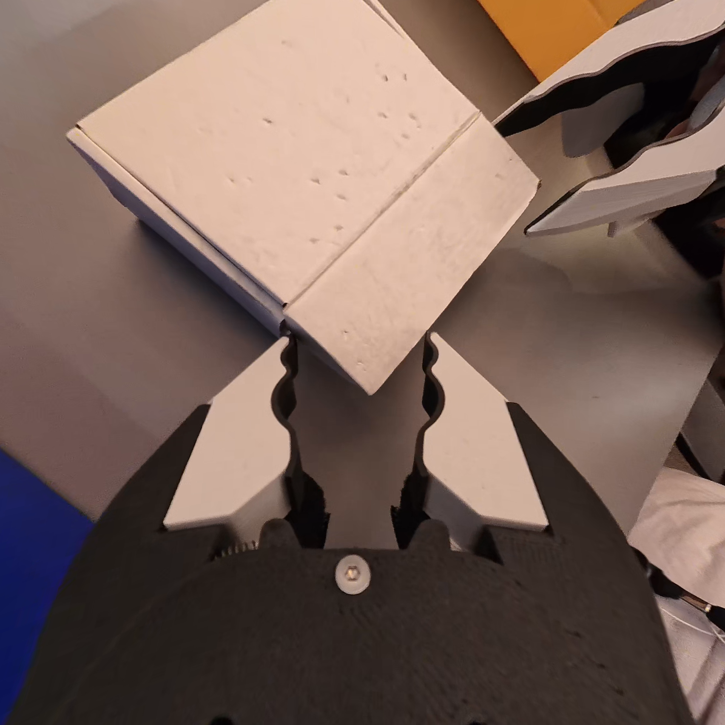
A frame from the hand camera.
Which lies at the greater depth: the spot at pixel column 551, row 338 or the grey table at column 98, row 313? The spot at pixel column 551, row 338
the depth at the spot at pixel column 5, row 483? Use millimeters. Approx. 137 millimeters
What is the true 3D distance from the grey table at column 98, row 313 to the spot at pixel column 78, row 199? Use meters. Approx. 0.062 meters
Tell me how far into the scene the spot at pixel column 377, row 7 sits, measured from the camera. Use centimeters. Approx. 14.9 centimeters
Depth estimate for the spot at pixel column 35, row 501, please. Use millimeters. Approx. 139 millimeters
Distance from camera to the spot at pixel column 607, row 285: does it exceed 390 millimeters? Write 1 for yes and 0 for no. 0
